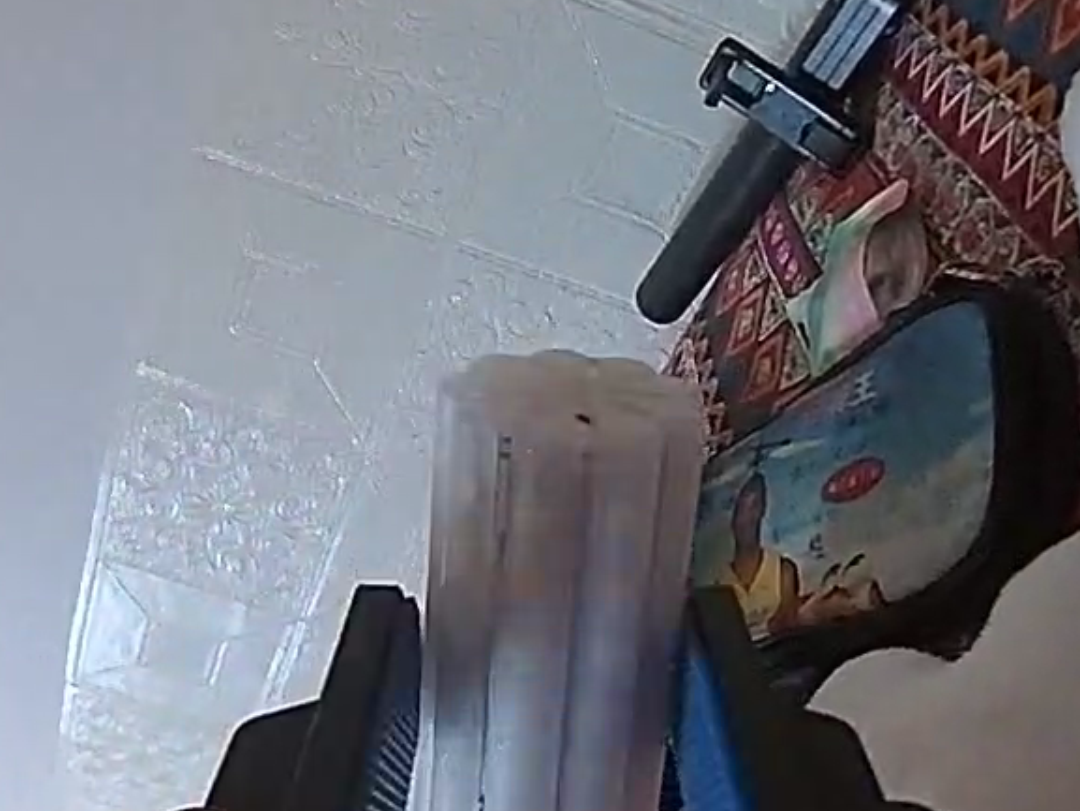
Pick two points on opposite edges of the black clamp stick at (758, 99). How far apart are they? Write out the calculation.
Physical size: about 6.6 cm
Edges: (715, 51), (814, 161)
Size in the image = sqrt((814 - 715)^2 + (161 - 51)^2) = 148 px
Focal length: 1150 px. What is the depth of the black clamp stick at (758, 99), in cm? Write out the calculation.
Depth = focal length * physical size / size in the image = 1150 * 6.6 / 148 = 51.3 cm
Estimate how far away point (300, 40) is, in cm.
62.5
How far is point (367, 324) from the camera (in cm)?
71.8
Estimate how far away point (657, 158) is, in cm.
66.3
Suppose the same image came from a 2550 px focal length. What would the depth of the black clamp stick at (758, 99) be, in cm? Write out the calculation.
Depth = focal length * physical size / size in the image = 2550 * 6.6 / 148 = 113.7 cm
